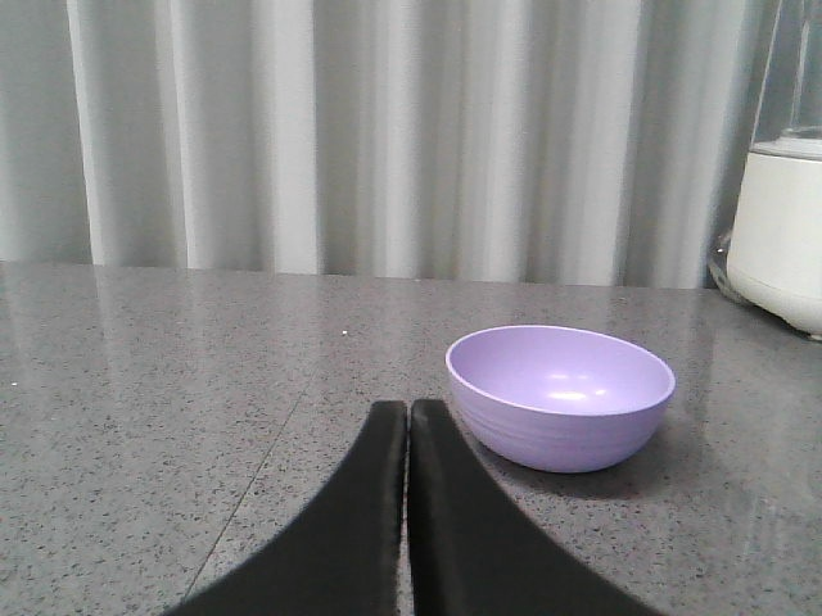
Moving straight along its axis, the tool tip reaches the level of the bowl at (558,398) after 27.6 centimetres.
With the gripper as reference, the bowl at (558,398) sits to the right.
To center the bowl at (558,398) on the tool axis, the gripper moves 10.4 centimetres right and 15.6 centimetres down.
